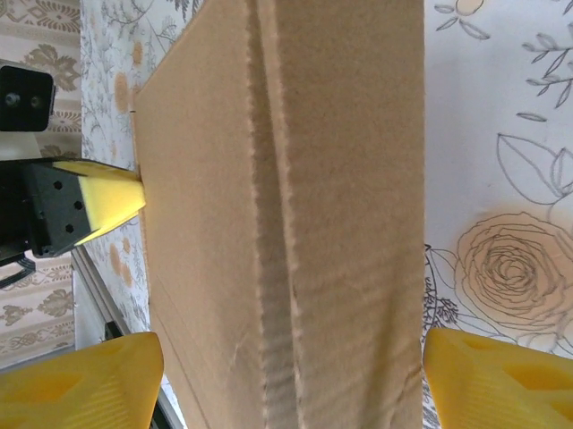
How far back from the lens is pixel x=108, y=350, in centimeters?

7.9 centimeters.

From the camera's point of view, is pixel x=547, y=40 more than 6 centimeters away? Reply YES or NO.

YES

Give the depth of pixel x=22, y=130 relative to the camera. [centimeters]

Somewhere near 23.3 centimeters.

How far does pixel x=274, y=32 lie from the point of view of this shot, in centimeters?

Roughly 6.0 centimeters from the viewpoint.

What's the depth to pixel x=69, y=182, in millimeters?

It's about 214 millimeters away.

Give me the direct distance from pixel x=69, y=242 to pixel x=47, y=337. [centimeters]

About 60.3 centimeters apart.

